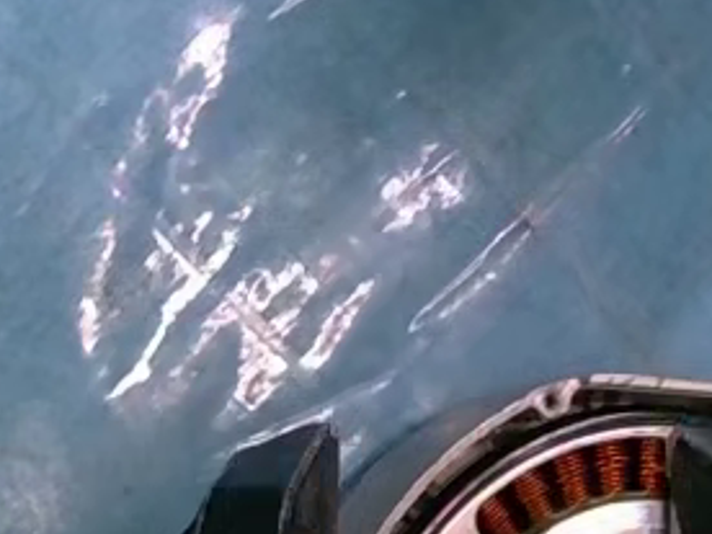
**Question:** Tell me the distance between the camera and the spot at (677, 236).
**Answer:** 6.8 in

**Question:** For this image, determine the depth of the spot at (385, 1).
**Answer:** 6.4 in

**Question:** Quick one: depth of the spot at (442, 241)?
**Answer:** 6.3 in

